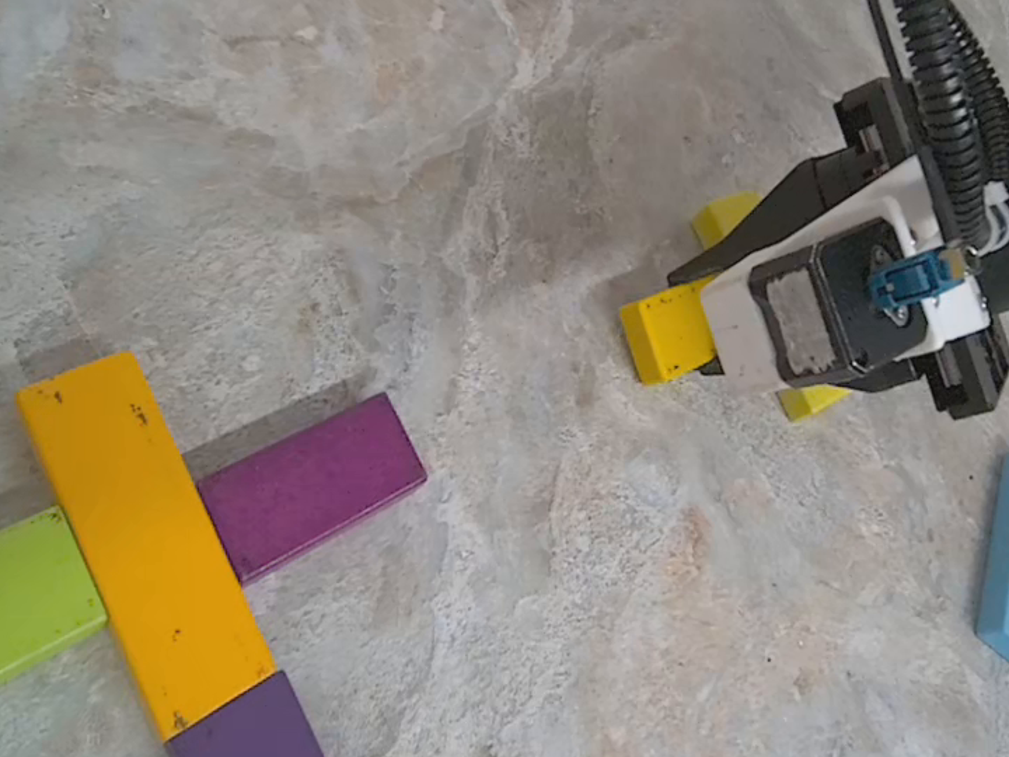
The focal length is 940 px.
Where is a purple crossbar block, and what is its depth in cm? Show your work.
Pixel: (323, 478)
Edge pixels: (288, 437), (336, 532)
Apparent span = sqrt((336 - 288)^2 + (532 - 437)^2) = 106 px
Physical span ≈ 2.8 cm
Depth = focal length * physical span / apparent span = 940 * 2.8 / 106 = 24.8 cm
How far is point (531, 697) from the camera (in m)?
0.28
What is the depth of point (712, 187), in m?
0.40
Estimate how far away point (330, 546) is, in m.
0.27
